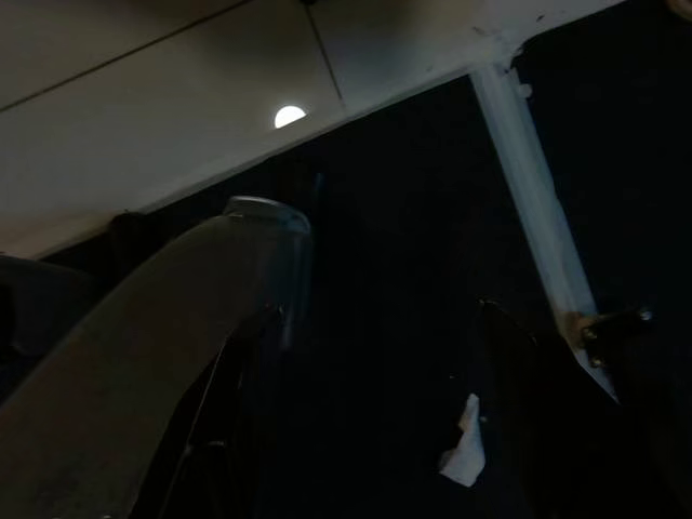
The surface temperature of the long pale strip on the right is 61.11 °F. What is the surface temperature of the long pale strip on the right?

The surface temperature of the strip is 61.11 °F.

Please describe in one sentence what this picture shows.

The picture shows a dimly lit scene with dark gripper fingers, a small white scrap on a dark surface, a large rounded grey-brown object at the left, a long pale strip at the right and a pale tiled surface at the top.

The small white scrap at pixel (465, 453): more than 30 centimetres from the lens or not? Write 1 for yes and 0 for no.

1

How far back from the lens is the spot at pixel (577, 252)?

approximately 61 centimetres

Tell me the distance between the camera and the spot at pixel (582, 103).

approximately 61 centimetres

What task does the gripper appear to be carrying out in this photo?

Possibly picking up a scrap

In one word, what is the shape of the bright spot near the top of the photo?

Semicircular

